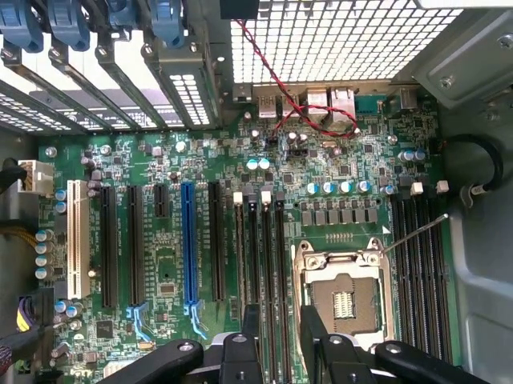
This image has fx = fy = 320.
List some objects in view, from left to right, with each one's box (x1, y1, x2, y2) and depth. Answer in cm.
1. black cable: [0, 219, 38, 236], 22.4 cm
2. green motherboard: [39, 95, 460, 384], 25.1 cm
3. blue plastic latch: [47, 0, 90, 51], 12.8 cm
4. blue plastic latch: [126, 302, 151, 342], 22.3 cm
5. blue plastic latch: [148, 0, 184, 49], 13.0 cm
6. black cable: [443, 134, 503, 191], 20.6 cm

